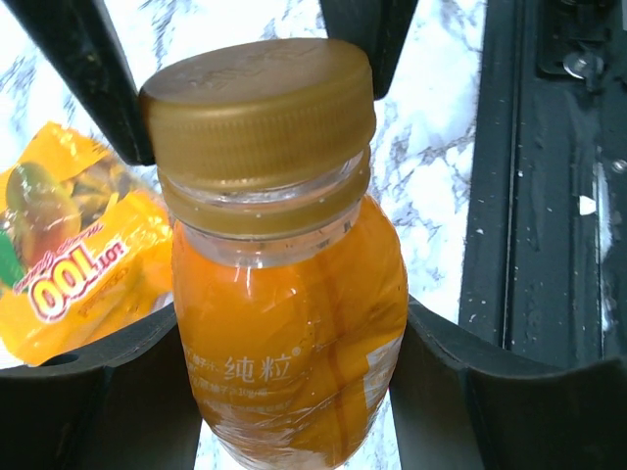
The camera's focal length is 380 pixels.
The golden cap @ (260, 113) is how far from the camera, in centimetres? About 5.1 centimetres
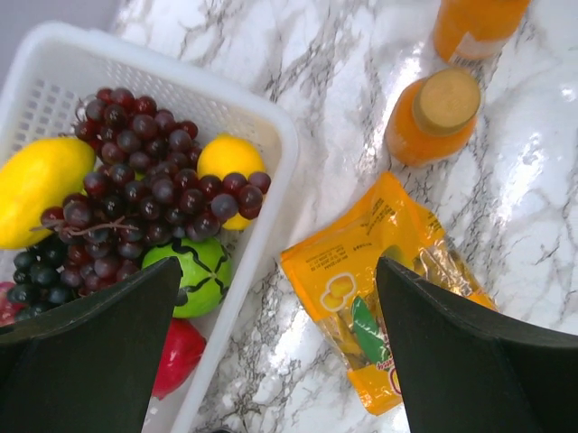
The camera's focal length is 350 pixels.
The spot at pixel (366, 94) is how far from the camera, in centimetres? About 34.9 centimetres
